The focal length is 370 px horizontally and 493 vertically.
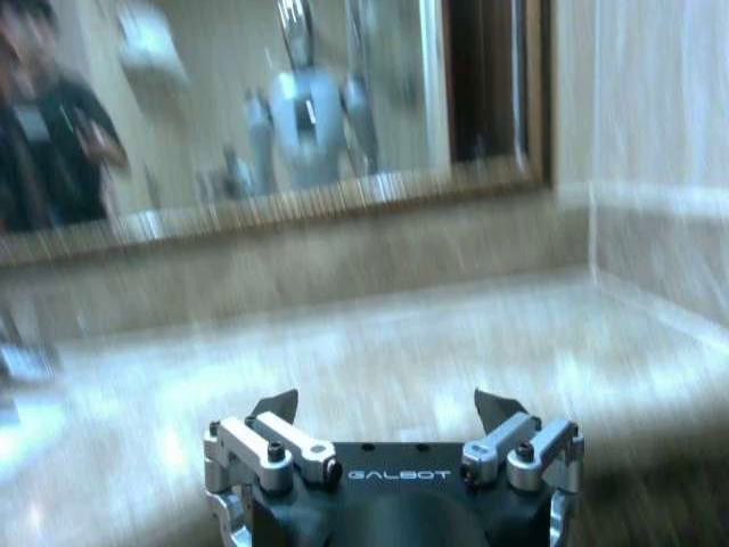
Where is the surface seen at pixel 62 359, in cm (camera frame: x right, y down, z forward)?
(-57.4, 11.0, 69.2)

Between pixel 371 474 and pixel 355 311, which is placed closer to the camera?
pixel 371 474

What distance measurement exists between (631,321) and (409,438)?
35.8 cm

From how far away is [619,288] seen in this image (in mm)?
603

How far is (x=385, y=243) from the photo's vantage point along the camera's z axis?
28.59 inches

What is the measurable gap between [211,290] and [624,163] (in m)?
0.764

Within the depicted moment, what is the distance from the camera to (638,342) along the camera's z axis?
0.452 meters

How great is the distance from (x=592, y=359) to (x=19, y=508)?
2.001 feet

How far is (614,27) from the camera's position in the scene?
23.91 inches

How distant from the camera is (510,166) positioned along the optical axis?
0.679m

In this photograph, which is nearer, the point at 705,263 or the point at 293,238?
the point at 705,263

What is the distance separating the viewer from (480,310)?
0.613 meters

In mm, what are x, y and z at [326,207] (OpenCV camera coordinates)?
(-79, -106, 716)

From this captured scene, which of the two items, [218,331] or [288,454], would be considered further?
[218,331]

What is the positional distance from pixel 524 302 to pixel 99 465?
600mm

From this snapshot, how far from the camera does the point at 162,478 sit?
361 mm

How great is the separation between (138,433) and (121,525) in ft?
0.450

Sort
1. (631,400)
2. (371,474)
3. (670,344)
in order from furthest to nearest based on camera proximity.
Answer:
1. (670,344)
2. (631,400)
3. (371,474)

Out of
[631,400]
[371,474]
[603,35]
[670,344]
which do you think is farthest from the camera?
[603,35]

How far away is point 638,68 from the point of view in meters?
0.565

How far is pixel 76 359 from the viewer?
68.3cm

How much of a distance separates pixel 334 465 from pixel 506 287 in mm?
624

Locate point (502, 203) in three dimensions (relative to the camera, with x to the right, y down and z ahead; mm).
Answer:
(260, -112, 710)
